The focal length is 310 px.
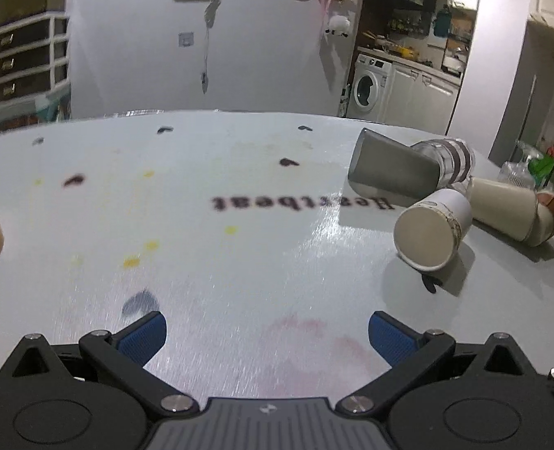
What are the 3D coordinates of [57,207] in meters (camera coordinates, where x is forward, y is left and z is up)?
(0.272, 0.240, 0.022)

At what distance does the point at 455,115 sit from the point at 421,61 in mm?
1124

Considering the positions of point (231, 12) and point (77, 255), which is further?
point (231, 12)

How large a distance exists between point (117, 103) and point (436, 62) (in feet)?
8.798

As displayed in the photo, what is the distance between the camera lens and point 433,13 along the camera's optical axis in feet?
7.069

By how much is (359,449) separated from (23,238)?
32.4cm

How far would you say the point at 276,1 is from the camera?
3.008 feet

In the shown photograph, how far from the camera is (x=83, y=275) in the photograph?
0.682 ft

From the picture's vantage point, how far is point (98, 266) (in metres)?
0.219

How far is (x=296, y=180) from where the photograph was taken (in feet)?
1.236

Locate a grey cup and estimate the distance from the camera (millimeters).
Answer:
(391, 173), 357 millimeters

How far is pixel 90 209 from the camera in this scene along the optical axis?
0.276m

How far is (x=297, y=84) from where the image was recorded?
1144 millimetres

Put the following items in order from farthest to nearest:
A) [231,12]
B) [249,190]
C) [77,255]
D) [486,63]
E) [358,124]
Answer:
[486,63] → [231,12] → [358,124] → [249,190] → [77,255]

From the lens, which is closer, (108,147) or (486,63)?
(108,147)

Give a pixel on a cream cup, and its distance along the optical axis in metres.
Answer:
(510, 210), 0.321 metres

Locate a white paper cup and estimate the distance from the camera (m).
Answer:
(432, 230), 0.246 m

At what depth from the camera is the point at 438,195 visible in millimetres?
279

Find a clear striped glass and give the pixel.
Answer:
(452,158)

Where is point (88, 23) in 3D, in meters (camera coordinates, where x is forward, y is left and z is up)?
(0.782, 0.678, 0.756)

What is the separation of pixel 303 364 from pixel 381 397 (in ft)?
0.423
